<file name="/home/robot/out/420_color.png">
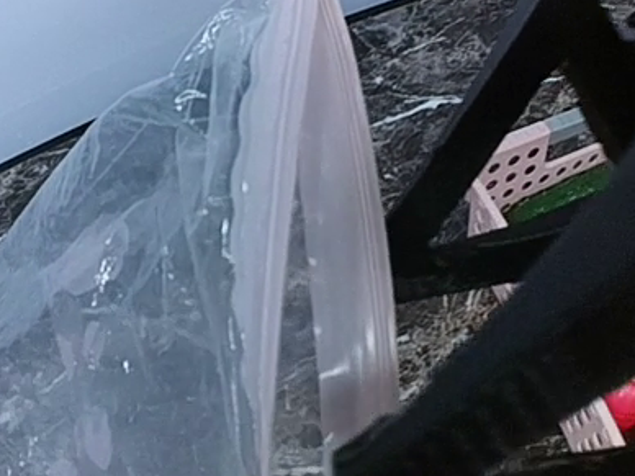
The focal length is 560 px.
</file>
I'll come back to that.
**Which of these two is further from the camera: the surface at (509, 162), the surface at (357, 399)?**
the surface at (509, 162)

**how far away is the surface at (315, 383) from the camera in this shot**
approx. 105mm

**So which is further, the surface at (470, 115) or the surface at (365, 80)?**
the surface at (365, 80)

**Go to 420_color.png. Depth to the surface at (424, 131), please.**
approx. 439mm

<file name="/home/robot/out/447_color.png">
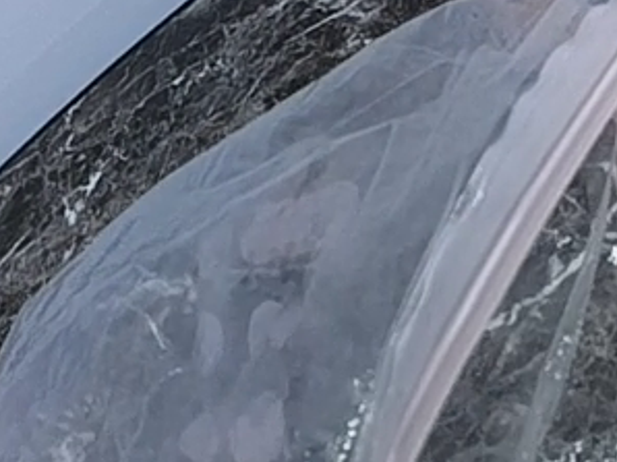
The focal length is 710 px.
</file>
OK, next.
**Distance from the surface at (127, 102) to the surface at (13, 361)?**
approx. 209mm

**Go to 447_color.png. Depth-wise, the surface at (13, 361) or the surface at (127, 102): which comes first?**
the surface at (13, 361)

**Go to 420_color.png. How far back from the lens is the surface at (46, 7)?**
approx. 406mm

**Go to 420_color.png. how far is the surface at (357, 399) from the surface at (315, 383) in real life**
approx. 9mm

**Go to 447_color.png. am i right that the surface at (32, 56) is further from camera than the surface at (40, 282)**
yes

